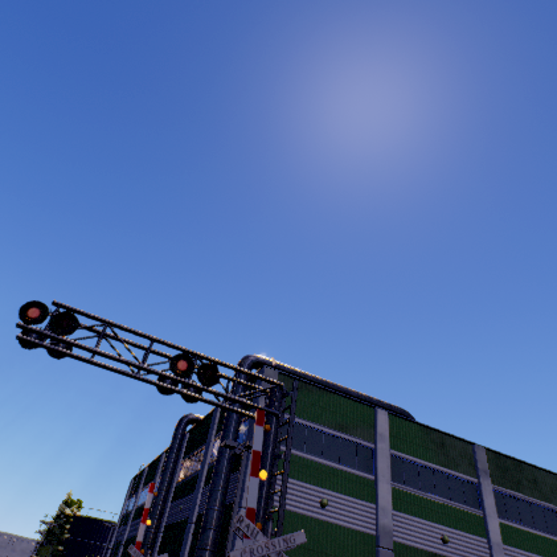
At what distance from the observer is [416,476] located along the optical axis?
2730 centimetres

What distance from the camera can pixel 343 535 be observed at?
23.2m

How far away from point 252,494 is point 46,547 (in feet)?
228

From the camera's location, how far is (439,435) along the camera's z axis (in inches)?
1168

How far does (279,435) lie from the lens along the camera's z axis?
1358 centimetres

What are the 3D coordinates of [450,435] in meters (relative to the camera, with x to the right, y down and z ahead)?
(11.52, 10.71, 29.99)

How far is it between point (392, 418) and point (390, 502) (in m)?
4.97

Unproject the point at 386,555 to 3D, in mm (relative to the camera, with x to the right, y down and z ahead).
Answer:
(5601, 14552, 23561)

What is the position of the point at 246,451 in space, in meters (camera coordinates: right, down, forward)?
(-1.68, 8.83, 22.02)

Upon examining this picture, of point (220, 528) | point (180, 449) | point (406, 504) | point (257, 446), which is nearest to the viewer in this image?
point (257, 446)

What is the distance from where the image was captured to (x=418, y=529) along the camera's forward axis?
25.4 meters

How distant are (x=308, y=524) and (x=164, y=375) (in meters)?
15.3

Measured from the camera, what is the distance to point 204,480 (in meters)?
28.8

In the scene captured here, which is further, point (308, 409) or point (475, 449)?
point (475, 449)

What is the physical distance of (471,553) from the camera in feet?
86.0

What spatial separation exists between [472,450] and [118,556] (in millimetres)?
36577

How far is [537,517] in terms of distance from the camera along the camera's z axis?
30.1 meters

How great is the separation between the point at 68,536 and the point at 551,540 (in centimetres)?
6654

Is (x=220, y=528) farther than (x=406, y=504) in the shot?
No

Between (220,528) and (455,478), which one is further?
(455,478)

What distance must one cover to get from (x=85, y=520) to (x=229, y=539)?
61.5 metres

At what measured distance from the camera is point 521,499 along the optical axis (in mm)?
30137

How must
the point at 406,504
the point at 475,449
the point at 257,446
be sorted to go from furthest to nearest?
the point at 475,449, the point at 406,504, the point at 257,446
